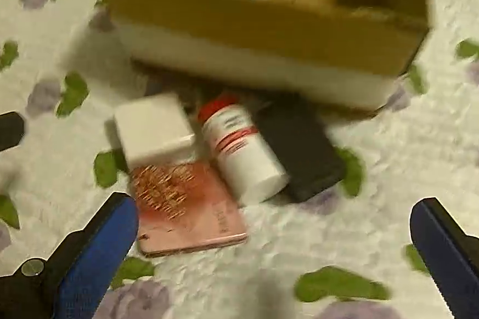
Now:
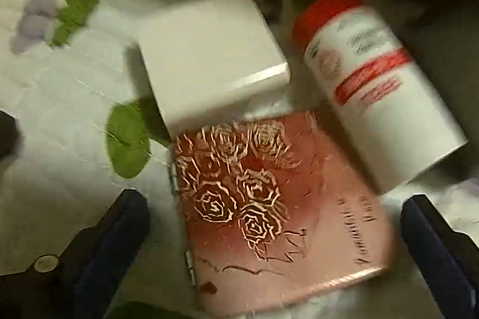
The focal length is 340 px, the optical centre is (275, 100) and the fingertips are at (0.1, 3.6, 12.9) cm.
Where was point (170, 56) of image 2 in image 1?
[131, 127]
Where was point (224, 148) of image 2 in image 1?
[157, 176]
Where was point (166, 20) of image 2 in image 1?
[130, 107]
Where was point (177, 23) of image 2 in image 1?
[136, 109]
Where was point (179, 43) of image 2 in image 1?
[137, 121]
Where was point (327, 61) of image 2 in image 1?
[212, 132]
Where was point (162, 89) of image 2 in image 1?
[127, 144]
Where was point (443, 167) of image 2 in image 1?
[283, 193]
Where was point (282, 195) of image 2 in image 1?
[185, 199]
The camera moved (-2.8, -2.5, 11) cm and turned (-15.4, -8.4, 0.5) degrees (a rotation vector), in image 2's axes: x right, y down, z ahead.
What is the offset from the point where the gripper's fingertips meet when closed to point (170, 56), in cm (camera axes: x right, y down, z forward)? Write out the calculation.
Match in image 1: (131, 127)
Lens distortion: too large to triangulate
Depth by eye ≈ 11.7 cm
Right of the camera ≈ -3.8 cm
Down from the camera ≈ -1.6 cm
From the fingertips = (right, down, depth) - fingertips = (-3.8, -1.6, 11.7) - (0.1, 3.6, 12.9) = (-3.9, -5.2, -1.2) cm
Between the fingers? no
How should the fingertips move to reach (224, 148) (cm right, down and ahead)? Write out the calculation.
Match in image 1: (157, 176)
Lens distortion: too large to triangulate
Depth by eye ≈ 11.7 cm
Right of the camera = (x - centre x) * depth / focal length = (224 - 275) * 11.7 / 340 = -1.8 cm
Down from the camera = (y - centre y) * depth / focal length = (148 - 100) * 11.7 / 340 = 1.7 cm
From the fingertips = (right, down, depth) - fingertips = (-1.8, 1.7, 11.7) - (0.1, 3.6, 12.9) = (-1.9, -1.9, -1.2) cm
Between the fingers? no
